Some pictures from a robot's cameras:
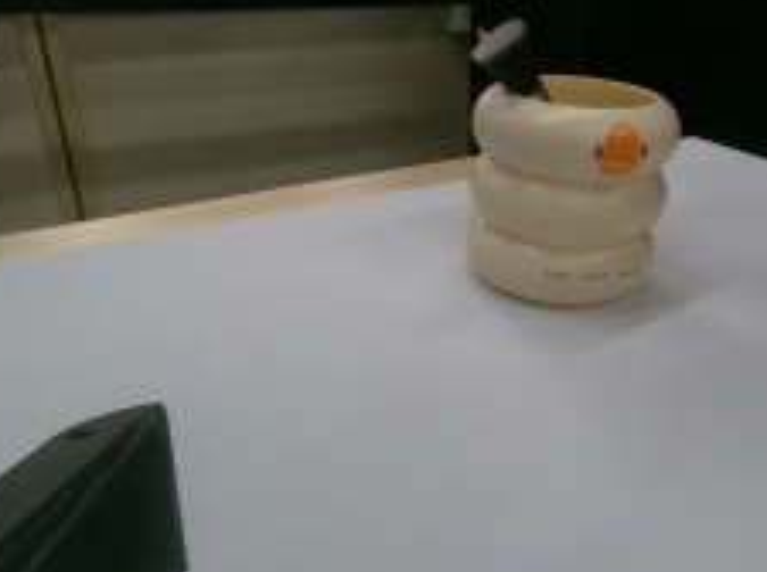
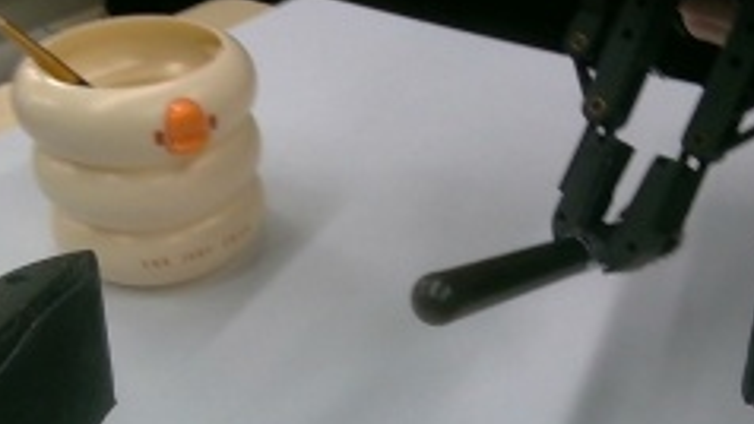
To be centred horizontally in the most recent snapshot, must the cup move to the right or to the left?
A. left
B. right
B. right
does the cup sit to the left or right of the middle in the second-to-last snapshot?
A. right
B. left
A. right
